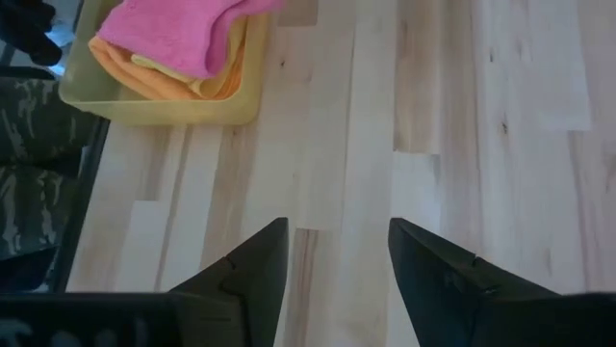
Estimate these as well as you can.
**Sharing only one half of the picture, right or left, which half would mostly leave out the pink towel at 174,30?**
right

**Moving sideways at a steady speed, the pink towel at 174,30 would exit the picture slowest by heading which way, right or left?**
right

